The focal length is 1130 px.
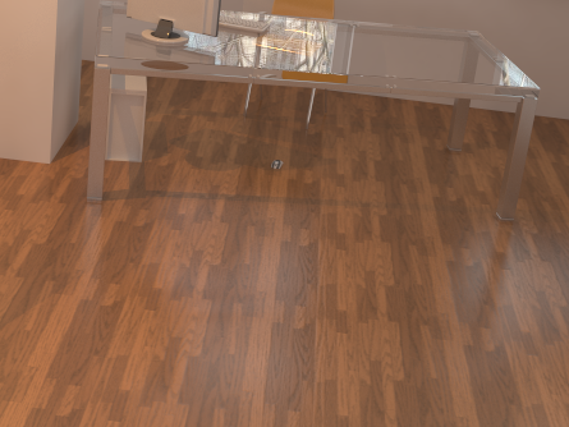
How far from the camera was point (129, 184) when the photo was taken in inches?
232

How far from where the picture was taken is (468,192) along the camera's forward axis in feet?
20.8

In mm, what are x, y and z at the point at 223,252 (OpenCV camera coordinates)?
(-285, 179, 5301)

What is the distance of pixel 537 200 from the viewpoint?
250 inches

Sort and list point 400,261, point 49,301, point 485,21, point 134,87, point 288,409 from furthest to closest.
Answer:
point 485,21, point 134,87, point 400,261, point 49,301, point 288,409

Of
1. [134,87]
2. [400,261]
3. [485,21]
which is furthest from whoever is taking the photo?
[485,21]

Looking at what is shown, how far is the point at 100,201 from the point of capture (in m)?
5.67

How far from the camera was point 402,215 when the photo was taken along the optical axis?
5.94 m

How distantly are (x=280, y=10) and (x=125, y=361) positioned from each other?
3383 millimetres

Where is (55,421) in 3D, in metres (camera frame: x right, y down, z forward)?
(-0.78, 0.71, 3.96)

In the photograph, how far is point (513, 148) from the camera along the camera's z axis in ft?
19.2

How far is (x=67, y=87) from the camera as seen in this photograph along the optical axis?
6.22 meters

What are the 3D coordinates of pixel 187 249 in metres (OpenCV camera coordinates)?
(-0.45, 0.17, 5.28)

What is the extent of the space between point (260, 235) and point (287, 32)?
4.21 ft

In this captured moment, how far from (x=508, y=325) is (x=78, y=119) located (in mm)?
2988

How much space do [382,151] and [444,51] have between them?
2.80 ft

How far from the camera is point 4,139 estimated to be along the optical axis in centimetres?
599

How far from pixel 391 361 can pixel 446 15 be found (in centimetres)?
361

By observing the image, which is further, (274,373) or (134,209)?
(134,209)

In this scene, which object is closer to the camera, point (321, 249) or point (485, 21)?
point (321, 249)

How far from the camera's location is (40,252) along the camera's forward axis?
509 centimetres

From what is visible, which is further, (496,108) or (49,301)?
(496,108)

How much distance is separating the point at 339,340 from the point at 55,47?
224 centimetres
